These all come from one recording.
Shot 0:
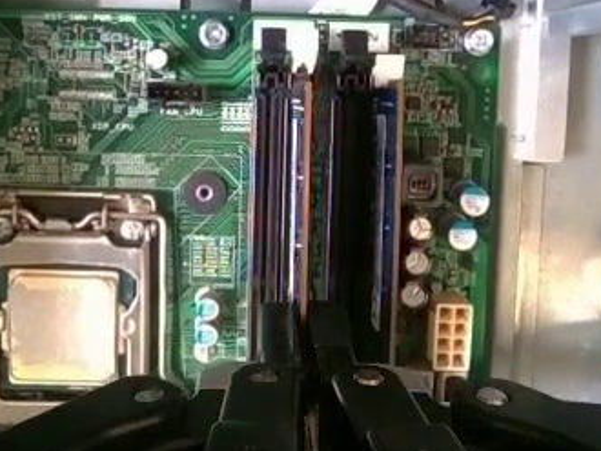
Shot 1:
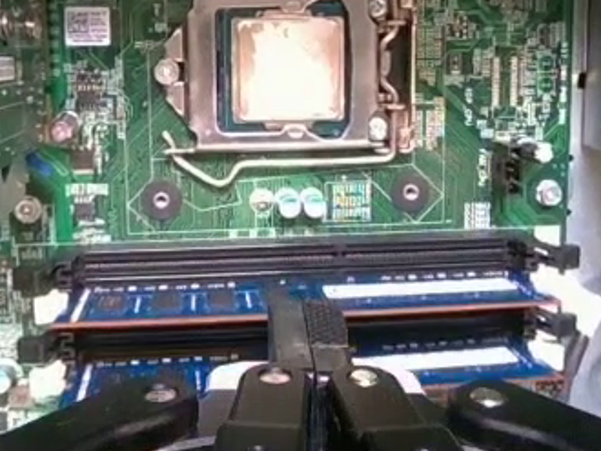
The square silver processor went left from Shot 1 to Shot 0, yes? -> yes
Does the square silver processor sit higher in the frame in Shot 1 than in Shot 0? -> yes
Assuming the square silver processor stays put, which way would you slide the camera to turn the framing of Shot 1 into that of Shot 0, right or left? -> right
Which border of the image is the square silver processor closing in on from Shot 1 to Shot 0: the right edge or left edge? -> left edge
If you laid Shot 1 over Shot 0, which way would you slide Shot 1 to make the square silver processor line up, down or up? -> down
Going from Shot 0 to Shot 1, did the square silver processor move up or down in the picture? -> up
